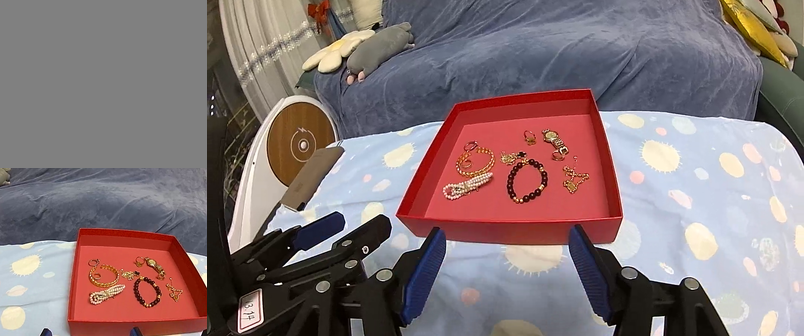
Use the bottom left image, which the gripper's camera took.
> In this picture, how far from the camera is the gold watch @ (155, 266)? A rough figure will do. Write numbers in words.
Fourteen inches
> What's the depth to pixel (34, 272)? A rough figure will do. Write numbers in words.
Twelve inches
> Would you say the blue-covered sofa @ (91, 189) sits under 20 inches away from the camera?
No
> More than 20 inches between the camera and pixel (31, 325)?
No
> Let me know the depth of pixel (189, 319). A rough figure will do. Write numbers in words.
Eight inches
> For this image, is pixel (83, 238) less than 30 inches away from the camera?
Yes
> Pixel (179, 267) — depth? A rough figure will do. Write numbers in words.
Fourteen inches
